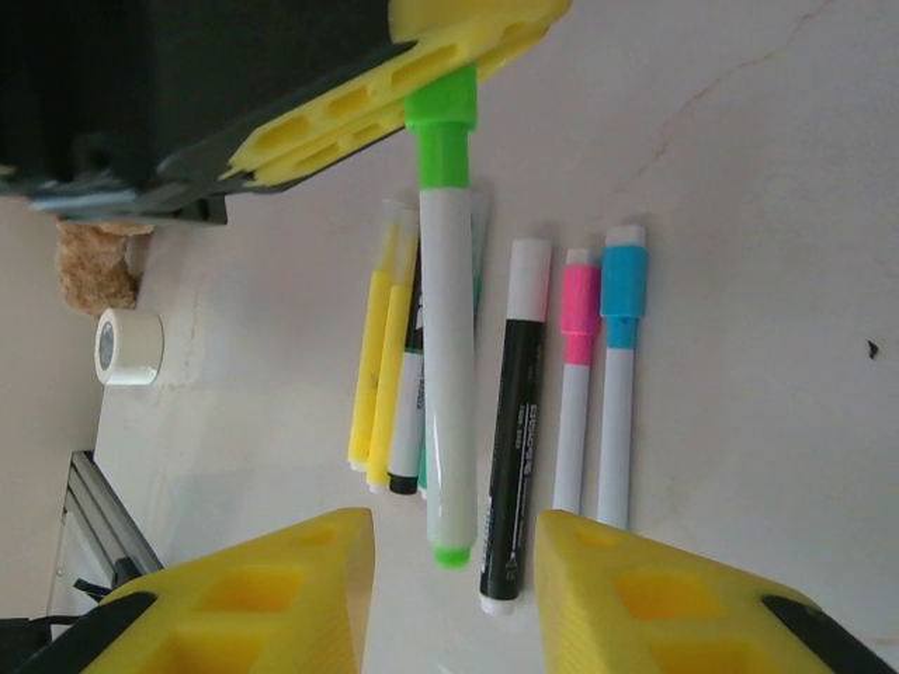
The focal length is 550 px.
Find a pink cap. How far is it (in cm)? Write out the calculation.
Position in the image: (580, 295)
Edge pixels: (580, 249), (580, 364)
Span in pixels = 364 − 249 = 115 px
True span ≈ 4.1 cm
Depth = focal length × true span ÷ span in pixels = 550 × 4.1 ÷ 115 = 19.6 cm
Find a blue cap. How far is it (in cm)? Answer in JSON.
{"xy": [621, 281], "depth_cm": 18.5}
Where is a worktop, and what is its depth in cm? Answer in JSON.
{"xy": [759, 281], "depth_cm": 16.5}
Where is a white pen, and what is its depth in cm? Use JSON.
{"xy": [447, 351], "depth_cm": 9.6}
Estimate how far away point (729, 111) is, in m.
0.174
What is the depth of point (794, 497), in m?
0.155
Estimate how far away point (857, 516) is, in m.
0.145
